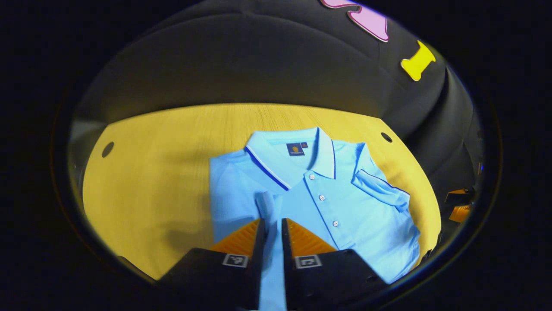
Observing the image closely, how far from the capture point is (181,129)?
0.231 m

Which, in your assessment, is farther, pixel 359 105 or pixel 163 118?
pixel 359 105

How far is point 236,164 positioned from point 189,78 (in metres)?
0.218

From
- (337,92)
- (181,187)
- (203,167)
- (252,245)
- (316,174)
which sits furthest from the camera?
(337,92)

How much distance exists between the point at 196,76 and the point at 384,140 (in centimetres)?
57.9

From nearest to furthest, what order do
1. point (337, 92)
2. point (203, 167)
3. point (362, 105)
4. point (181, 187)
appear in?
point (181, 187) < point (203, 167) < point (337, 92) < point (362, 105)

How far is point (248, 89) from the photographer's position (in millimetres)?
268

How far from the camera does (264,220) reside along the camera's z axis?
14.0 centimetres

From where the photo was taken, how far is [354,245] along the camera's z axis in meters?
0.137

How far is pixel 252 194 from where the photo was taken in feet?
0.584

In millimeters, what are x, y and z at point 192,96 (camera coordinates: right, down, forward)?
(-191, -156, 237)

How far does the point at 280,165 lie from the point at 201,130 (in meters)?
0.172

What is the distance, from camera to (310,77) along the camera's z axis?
0.843 feet

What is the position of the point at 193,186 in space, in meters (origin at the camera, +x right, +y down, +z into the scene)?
(-0.120, 0.044, 0.166)

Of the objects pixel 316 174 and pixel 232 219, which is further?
pixel 316 174

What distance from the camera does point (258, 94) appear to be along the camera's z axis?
0.958 feet

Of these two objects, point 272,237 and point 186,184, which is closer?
point 272,237

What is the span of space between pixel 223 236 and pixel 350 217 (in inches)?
6.98

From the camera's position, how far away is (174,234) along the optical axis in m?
0.114

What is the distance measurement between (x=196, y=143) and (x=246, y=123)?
113mm

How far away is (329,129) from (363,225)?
0.257 meters

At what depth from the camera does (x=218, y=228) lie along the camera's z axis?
13.7 centimetres

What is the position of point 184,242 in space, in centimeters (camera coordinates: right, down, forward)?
(-11.8, 11.9, 11.2)
